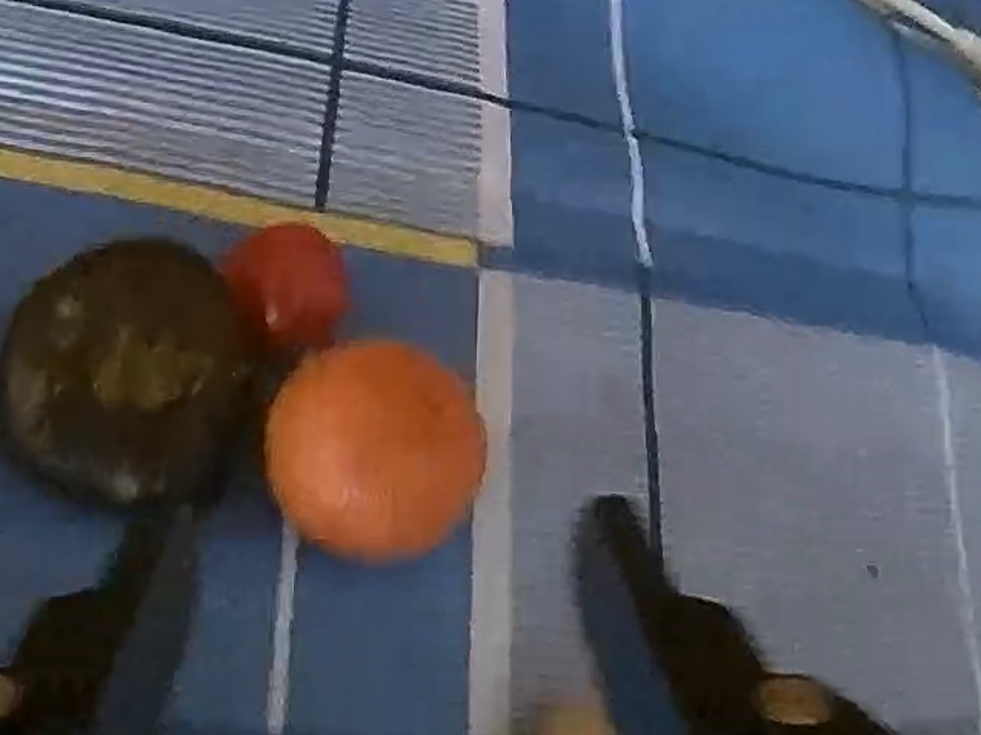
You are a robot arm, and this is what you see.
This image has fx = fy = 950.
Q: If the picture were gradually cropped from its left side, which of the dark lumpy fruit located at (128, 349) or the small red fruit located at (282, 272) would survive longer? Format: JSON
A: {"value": "the small red fruit"}
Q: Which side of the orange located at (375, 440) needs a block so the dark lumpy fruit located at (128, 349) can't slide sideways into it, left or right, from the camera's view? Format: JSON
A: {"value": "left"}
